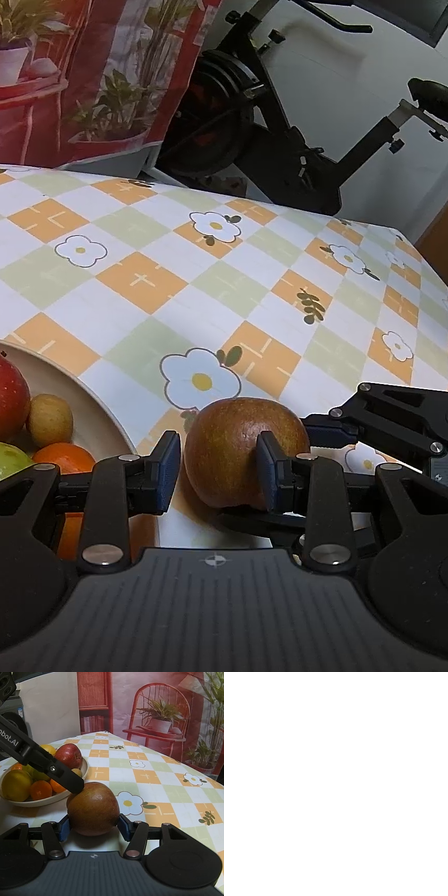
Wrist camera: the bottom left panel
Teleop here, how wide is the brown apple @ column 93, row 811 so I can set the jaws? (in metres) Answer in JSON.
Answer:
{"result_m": 0.049}
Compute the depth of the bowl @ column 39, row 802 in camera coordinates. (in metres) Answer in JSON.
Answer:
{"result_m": 0.170}
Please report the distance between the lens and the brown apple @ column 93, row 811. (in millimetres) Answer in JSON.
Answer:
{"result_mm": 111}
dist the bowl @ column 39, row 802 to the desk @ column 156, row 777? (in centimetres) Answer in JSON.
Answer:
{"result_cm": 23.4}
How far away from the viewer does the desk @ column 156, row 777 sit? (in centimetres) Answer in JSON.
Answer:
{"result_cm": 26.1}
